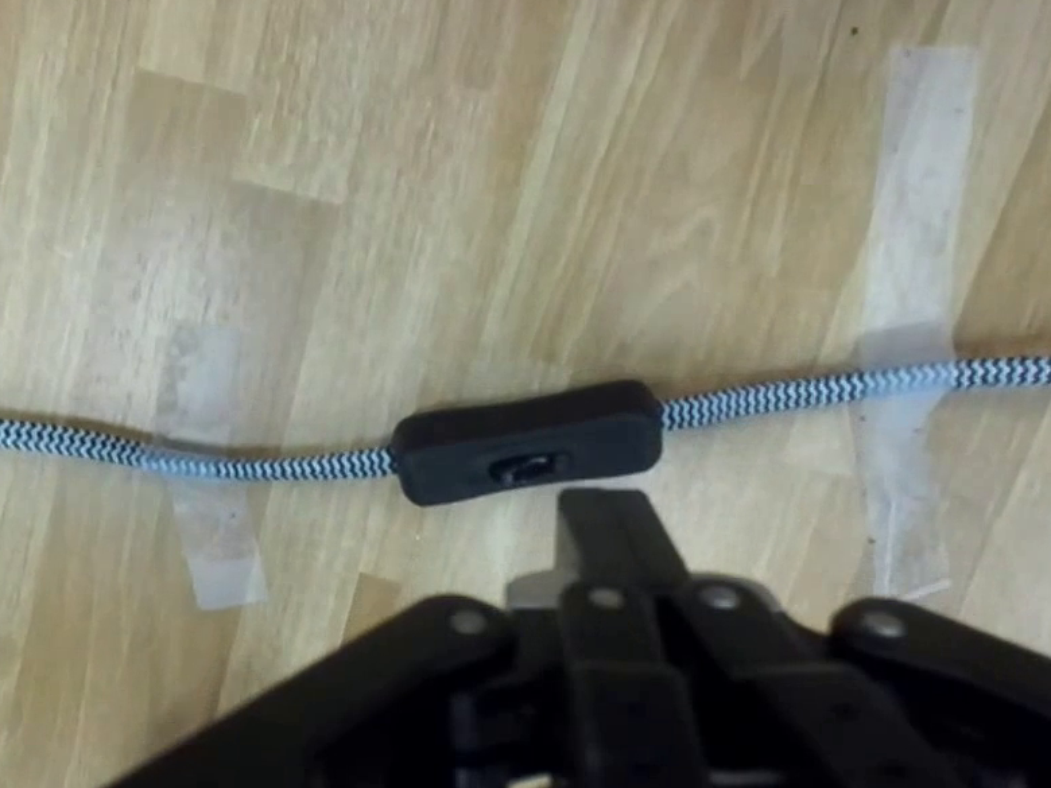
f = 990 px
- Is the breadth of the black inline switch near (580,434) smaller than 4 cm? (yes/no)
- yes
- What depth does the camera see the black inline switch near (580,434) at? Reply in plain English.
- The camera sees the black inline switch near (580,434) at a depth of 8.1 in.
